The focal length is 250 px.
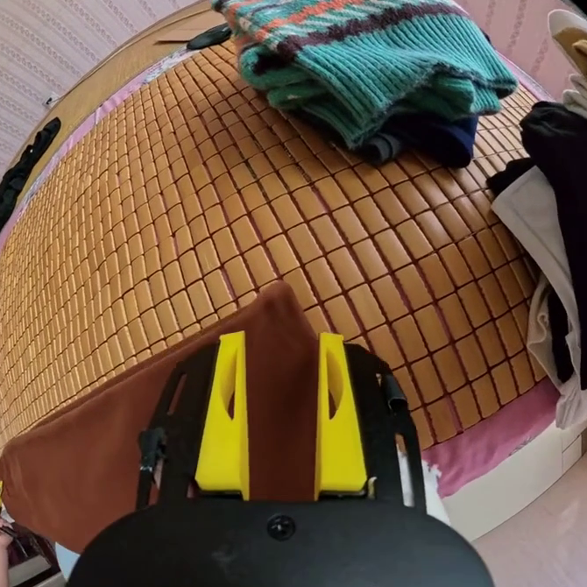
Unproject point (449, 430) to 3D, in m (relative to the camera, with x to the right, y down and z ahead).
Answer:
(0.121, 0.099, 0.148)

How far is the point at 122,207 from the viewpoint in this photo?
266 mm

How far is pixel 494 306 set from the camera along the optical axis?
16.0 cm

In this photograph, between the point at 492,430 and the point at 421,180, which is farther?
the point at 421,180

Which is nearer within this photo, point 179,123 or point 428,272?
point 428,272

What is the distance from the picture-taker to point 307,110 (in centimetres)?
20.3

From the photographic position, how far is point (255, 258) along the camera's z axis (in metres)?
0.20

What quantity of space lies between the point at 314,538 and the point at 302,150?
268 mm

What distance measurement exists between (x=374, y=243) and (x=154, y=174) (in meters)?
0.27

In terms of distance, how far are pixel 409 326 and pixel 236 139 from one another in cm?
25.3

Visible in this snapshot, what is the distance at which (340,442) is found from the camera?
6.3 cm

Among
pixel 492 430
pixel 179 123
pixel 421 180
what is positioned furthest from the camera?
pixel 179 123

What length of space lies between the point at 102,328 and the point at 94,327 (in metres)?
0.02

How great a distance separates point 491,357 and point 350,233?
14.8 centimetres

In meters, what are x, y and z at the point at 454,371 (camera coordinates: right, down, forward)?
(0.122, 0.054, 0.157)

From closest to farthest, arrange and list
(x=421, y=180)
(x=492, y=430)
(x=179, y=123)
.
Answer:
(x=492, y=430) → (x=421, y=180) → (x=179, y=123)

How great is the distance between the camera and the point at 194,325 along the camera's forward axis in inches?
8.03

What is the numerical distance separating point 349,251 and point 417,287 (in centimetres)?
5.9

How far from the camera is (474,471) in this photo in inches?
5.45

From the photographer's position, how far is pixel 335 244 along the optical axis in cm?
19.5

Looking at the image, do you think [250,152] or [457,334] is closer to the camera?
[457,334]

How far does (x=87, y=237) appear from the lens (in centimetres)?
27.2

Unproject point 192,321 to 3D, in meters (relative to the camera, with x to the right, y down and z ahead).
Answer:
(-0.089, 0.023, 0.204)
